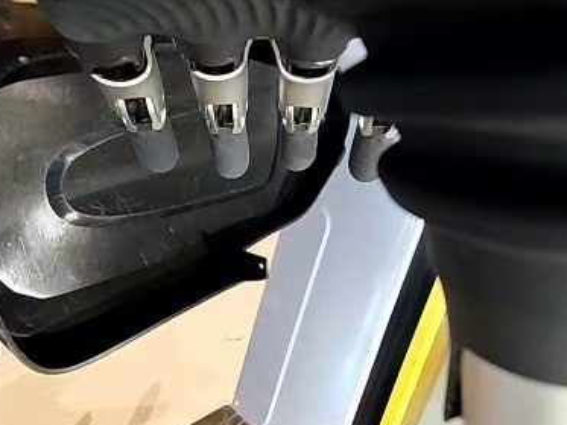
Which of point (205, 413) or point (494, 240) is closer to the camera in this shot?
point (494, 240)

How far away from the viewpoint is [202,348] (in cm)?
33.3

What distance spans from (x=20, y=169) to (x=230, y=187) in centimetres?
13.1

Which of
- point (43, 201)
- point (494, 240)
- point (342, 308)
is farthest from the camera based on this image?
point (342, 308)

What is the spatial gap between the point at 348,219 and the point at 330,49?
0.321 m

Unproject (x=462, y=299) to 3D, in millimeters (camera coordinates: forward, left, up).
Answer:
(62, -23, -12)

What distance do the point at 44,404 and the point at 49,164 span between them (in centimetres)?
13.3

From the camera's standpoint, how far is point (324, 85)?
142 millimetres

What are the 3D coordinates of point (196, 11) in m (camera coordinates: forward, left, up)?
(0.080, 0.014, 0.032)

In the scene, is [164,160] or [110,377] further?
[110,377]

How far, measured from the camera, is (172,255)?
0.271 m

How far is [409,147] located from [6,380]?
23.3 cm

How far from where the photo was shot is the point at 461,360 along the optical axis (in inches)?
2.64

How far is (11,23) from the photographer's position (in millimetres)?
183

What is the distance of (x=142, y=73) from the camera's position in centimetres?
12.6

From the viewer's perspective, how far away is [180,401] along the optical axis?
332 mm

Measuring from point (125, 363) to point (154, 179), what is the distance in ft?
0.375

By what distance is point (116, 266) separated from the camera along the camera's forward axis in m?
0.239

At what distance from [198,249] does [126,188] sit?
6.9cm

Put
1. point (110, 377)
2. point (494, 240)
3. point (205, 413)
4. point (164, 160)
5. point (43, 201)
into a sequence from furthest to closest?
point (205, 413) > point (110, 377) > point (43, 201) > point (164, 160) > point (494, 240)

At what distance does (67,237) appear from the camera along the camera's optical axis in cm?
21.2

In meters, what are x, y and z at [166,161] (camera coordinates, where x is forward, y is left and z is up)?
(0.172, 0.042, 0.018)

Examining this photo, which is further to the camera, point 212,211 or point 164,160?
point 212,211
